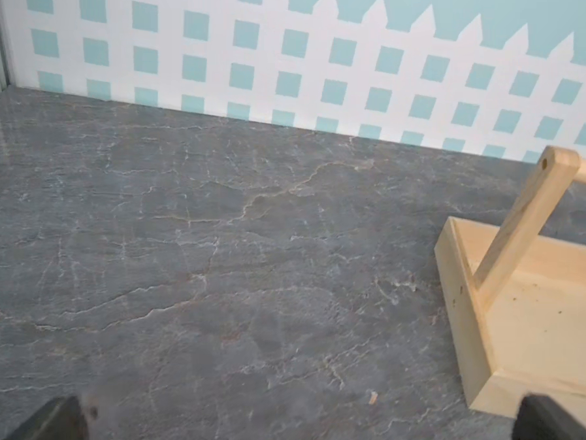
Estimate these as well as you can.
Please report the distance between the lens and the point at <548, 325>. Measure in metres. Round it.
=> About 0.37 metres.
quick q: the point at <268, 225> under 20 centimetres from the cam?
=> No.
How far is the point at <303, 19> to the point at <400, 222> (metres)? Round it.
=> Somewhere around 0.25 metres.
